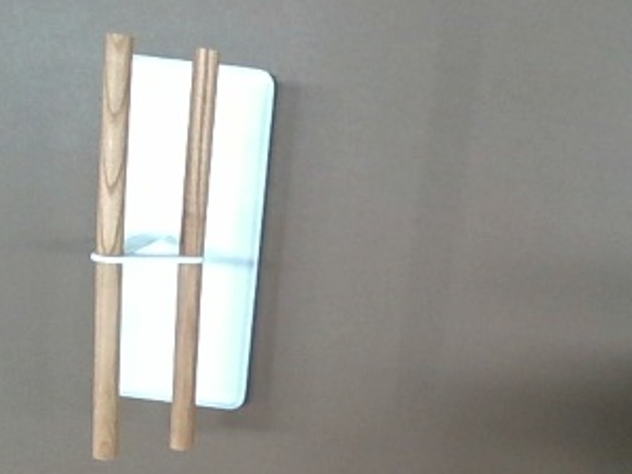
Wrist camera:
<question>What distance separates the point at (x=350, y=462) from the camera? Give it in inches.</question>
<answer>23.1 inches</answer>
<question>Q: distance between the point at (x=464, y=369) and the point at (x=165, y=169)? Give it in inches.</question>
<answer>9.9 inches</answer>
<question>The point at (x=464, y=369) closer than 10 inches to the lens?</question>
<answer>No</answer>
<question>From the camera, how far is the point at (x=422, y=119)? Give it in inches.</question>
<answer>22.3 inches</answer>
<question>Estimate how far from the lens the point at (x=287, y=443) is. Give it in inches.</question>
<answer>23.2 inches</answer>
